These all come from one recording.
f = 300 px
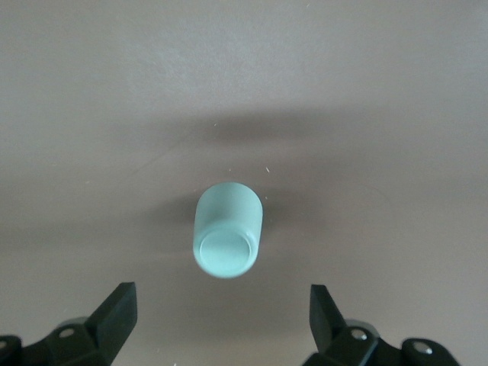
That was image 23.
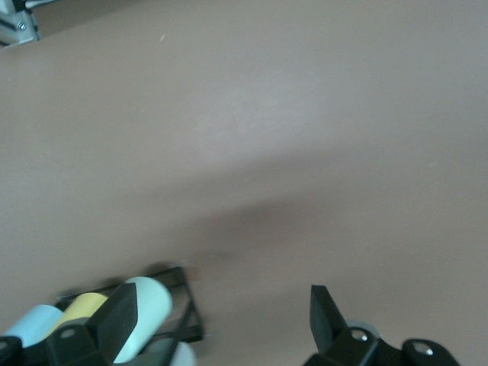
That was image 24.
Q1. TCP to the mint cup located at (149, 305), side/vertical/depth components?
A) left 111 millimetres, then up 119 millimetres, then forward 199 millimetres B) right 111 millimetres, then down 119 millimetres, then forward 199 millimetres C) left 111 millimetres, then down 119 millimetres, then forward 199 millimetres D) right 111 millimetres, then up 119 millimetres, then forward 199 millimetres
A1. C

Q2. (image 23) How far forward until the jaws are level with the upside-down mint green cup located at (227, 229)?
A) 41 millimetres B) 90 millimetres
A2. B

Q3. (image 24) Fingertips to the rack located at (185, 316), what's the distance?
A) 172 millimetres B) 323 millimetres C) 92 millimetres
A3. B

